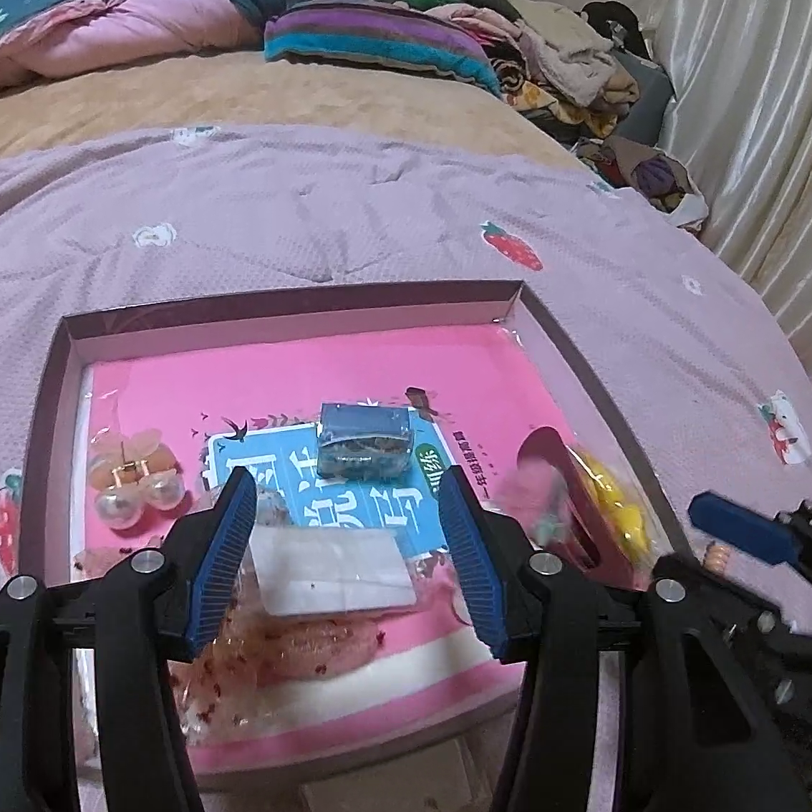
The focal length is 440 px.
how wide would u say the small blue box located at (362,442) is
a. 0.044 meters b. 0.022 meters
a

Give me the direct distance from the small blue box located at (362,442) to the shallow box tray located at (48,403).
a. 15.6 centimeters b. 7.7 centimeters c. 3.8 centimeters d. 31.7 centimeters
a

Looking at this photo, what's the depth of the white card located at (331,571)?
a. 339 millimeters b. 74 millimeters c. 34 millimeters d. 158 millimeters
d

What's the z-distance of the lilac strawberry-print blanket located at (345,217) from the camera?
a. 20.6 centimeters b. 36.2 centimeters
b

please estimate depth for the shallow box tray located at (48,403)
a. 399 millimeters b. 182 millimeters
b

